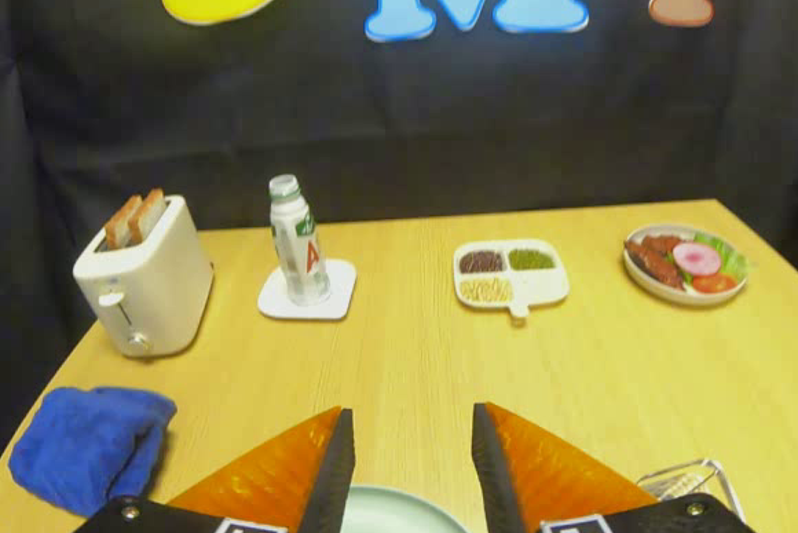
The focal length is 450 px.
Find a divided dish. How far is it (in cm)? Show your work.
Location: (508, 276)
Opposite edges: (453, 280), (568, 280)
Size in the image = 568 - 453 = 115 px
True size ≈ 16.9 cm
Depth = focal length × true size / size in the image = 450 × 16.9 / 115 = 66.1 cm
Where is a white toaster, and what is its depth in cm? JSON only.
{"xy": [141, 278], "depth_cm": 43.8}
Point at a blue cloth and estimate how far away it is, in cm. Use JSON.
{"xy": [92, 446], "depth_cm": 29.5}
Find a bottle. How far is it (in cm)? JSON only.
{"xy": [299, 243], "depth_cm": 54.0}
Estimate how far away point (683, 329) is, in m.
0.521
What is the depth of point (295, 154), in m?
0.759
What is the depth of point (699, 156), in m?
0.810
